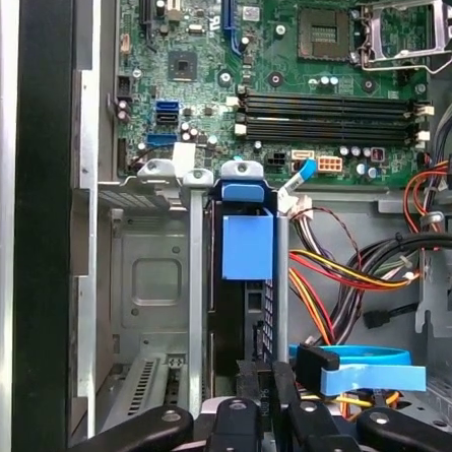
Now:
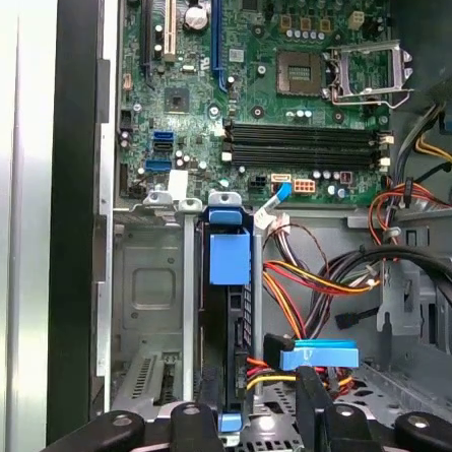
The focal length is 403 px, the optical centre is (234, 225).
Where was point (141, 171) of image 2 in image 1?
[142, 146]
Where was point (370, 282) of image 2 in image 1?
[408, 276]
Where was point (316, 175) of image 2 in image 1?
[343, 151]
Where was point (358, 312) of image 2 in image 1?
[389, 309]
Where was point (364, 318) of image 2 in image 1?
[396, 316]
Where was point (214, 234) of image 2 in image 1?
[228, 215]
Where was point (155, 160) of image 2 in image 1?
[158, 135]
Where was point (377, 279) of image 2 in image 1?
[416, 272]
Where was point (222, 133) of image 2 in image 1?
[235, 102]
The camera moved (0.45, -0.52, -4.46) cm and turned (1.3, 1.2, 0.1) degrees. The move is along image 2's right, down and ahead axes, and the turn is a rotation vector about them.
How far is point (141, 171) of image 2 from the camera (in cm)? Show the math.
Same point in image 1: (142, 146)
Lens distortion: small
Without the rotation = (142, 146) rotated by (-1.3, -1.2, -0.1) degrees = (133, 155)
Disparity in y = 155 − 171 = -16 px
Pixels from centre = 155 − 225 = -70 px
Depth = (focal length × move down − pixels from centre × move ahead) / disparity = (403 × (-0.52) − (-70) × (-4.46)) / (-16) = (-209.56 − 312.2) / (-16) = -521.76 / (-16) = 32.6 cm
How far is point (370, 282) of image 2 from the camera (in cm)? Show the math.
Same point in image 1: (408, 276)
Lens distortion: small
Without the rotation = (408, 276) rotated by (-1.3, -1.2, -0.1) degrees = (399, 285)
Disparity in x = 399 − 370 = 29 px
Pixels from centre = 399 − 234 = 165 px
Depth = (focal length × move right − pixels from centre × move ahead) / disparity = (403 × 0.45 − 165 × (-4.46)) / 29 = (181.35 − (-735.9)) / 29 = 917.25 / 29 = 31.6 cm
